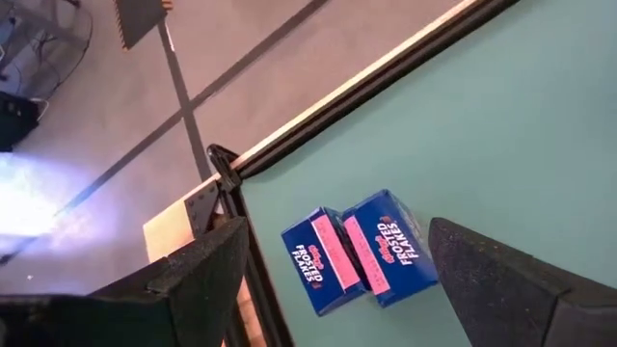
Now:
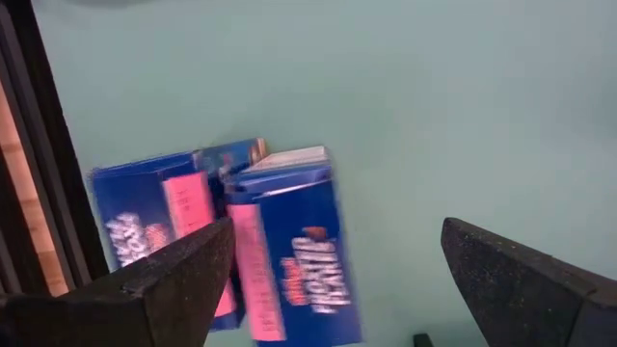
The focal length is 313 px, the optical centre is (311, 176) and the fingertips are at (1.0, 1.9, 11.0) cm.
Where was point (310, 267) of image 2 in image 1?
[390, 238]
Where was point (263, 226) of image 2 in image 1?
[358, 224]
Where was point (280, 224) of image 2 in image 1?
[367, 219]
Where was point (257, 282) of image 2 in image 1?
[367, 256]
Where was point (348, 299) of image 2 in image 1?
[416, 254]
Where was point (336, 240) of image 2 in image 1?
[397, 221]
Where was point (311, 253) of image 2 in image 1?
[388, 230]
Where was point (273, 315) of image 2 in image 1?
[379, 274]
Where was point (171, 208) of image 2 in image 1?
[317, 234]
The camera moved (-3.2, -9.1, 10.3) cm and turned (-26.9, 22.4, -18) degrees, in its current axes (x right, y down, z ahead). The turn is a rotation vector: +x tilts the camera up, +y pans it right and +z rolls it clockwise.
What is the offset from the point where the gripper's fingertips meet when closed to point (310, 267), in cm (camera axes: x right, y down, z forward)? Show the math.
In image 1: (390, 238)
Lens distortion: small
Without the rotation = (390, 238) rotated by (26.9, -22.4, 18) degrees = (266, 91)
Parallax in y = 91 - 267 = -176 px
Pixels from centre = 91 - 176 = -85 px
Depth = (focal length × move down - pixels from centre × move ahead) / parallax = (313 × (-9.1) - (-85) × 10.3) / (-176) = (-2848.3 - (-875.5)) / (-176) = -1972.8 / (-176) = 11.2 cm
Right of the camera = (x - centre x) × depth / focal length = (310 - 311) × 11.2 / 313 = 0.0 cm
Down from the camera = (y - centre y) × depth / focal length = (267 - 176) × 11.2 / 313 = 3.3 cm
Offset = (right, down, depth) - fingertips = (0.0, 3.3, 11.2) - (1.0, 1.9, 11.0) = (-1.0, 1.4, 0.2) cm
Would closing now pinch that exact spot? maybe
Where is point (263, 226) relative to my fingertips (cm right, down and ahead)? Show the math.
In image 1: (358, 224)
Lens distortion: small
Without the rotation = (358, 224) rotated by (26.9, -22.4, 18) degrees = (239, 66)
Parallax in y = 66 - 226 = -160 px
Pixels from centre = 66 - 176 = -110 px
Depth = (focal length × move down - pixels from centre × move ahead) / parallax = (313 × (-9.1) - (-110) × 10.3) / (-160) = (-2848.3 - (-1133)) / (-160) = -1715.3 / (-160) = 10.7 cm
Right of the camera = (x - centre x) × depth / focal length = (263 - 311) × 10.7 / 313 = -1.6 cm
Down from the camera = (y - centre y) × depth / focal length = (226 - 176) × 10.7 / 313 = 1.7 cm
Offset = (right, down, depth) - fingertips = (-1.6, 1.7, 10.7) - (1.0, 1.9, 11.0) = (-2.6, -0.2, -0.3) cm
Would closing now pinch that exact spot? maybe
